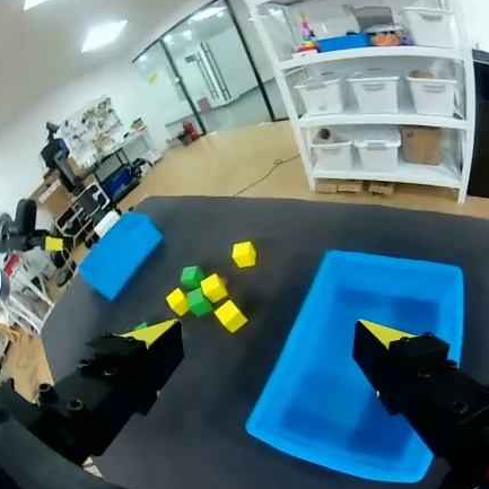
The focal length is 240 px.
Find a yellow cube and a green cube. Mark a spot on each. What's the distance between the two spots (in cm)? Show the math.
Yellow cube: at (227, 313), depth ≈ 32.3 cm
Green cube: at (199, 305), depth ≈ 35.4 cm
Gap across the image ≈ 5.2 cm
Depth gap = 35.4 - 32.3 = 3.1 cm
Distance = √(gap across the image² + depth gap²) = √(5.2² + 3.1²) = 6.1 cm
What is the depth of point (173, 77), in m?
3.344
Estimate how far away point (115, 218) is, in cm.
220.6
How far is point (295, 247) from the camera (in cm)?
41.3
